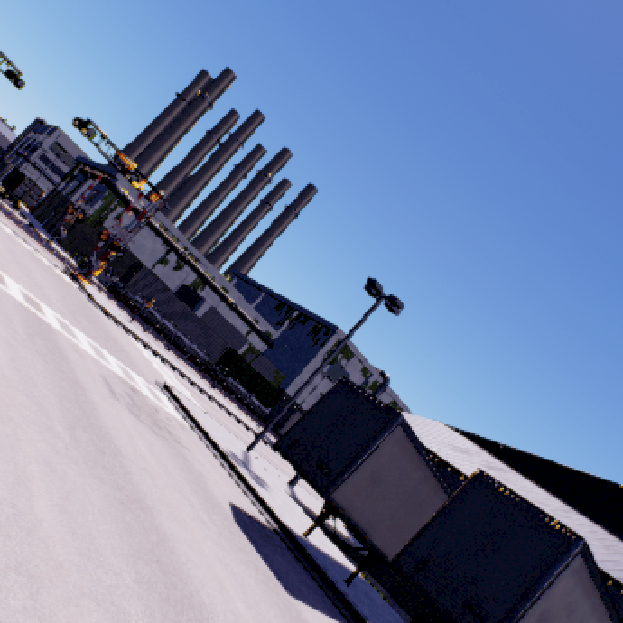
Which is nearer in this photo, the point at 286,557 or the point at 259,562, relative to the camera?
the point at 259,562

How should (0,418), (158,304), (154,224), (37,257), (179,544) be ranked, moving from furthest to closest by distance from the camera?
(154,224) → (158,304) → (37,257) → (179,544) → (0,418)

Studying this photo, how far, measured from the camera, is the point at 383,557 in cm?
1592

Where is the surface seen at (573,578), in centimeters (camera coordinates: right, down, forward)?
(497, 515, 1100)

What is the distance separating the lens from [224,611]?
308 inches

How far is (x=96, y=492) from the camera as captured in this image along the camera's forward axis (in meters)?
8.02

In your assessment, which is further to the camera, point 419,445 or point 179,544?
point 419,445

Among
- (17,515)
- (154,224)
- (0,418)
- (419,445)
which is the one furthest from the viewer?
(154,224)

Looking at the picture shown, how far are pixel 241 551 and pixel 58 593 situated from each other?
6717 millimetres

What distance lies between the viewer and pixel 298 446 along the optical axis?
50.7 ft

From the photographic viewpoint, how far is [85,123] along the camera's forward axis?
39341 mm

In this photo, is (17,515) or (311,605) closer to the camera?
(17,515)

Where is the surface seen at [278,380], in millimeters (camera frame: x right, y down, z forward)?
(-4462, 9240, 75111)

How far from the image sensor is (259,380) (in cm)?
6165

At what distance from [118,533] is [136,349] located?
24943mm

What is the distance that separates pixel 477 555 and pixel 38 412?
8729 millimetres

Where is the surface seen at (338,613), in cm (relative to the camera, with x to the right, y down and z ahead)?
(62, 721, 1327)

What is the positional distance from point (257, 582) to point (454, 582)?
3947 mm

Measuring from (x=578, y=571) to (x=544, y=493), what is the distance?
16.2 meters

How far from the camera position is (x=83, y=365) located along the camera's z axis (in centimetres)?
1557

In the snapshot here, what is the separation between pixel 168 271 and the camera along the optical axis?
71267 millimetres

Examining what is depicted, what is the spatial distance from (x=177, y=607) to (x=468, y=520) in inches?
285

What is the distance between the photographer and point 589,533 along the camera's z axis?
22.4 m
